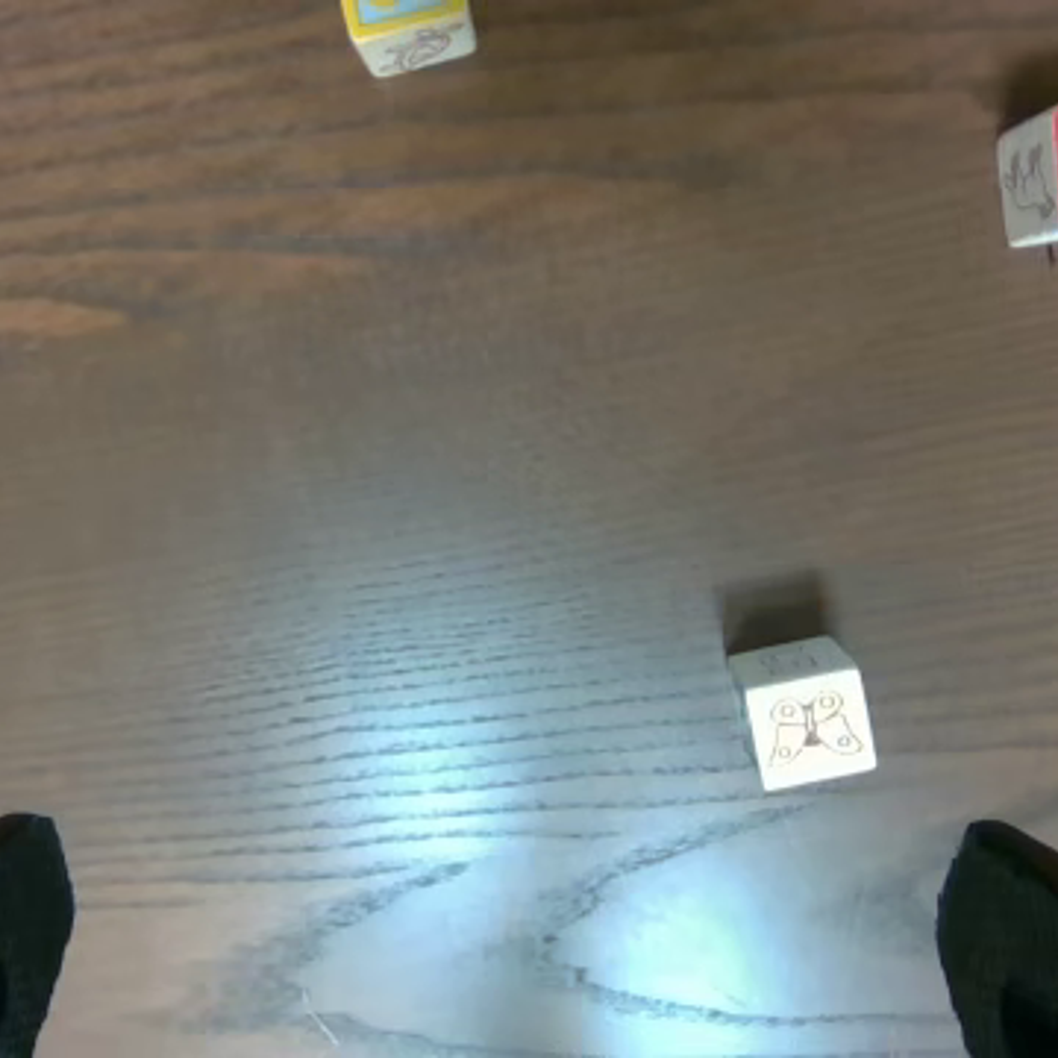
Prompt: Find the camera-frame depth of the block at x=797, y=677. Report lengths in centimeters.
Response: Estimated at 24.7 centimeters.

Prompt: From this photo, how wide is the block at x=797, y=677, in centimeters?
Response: Something like 3.0 centimeters.

